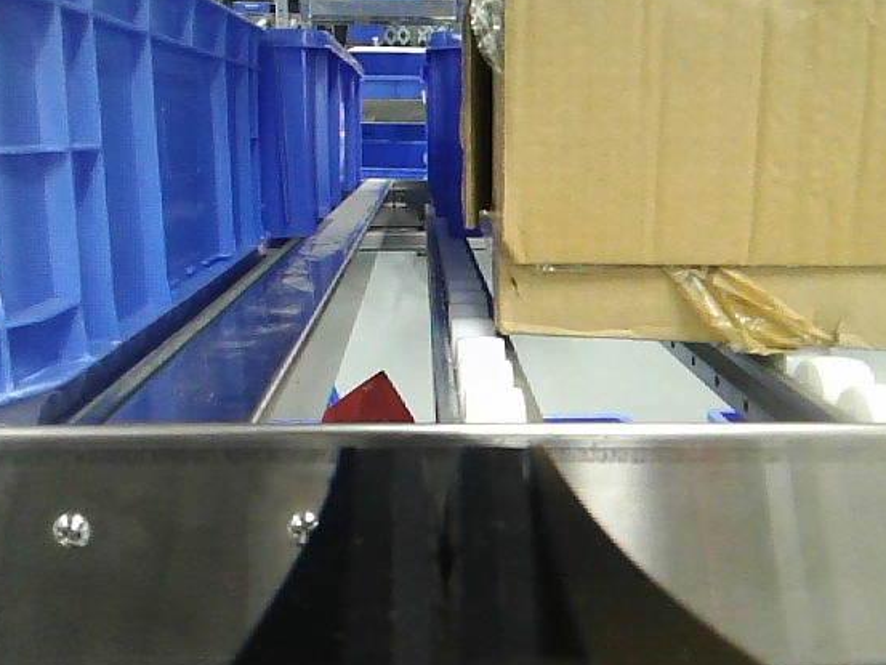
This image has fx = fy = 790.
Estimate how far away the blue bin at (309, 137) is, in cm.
63.9
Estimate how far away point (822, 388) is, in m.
0.337
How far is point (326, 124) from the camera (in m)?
0.745
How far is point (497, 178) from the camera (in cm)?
36.4
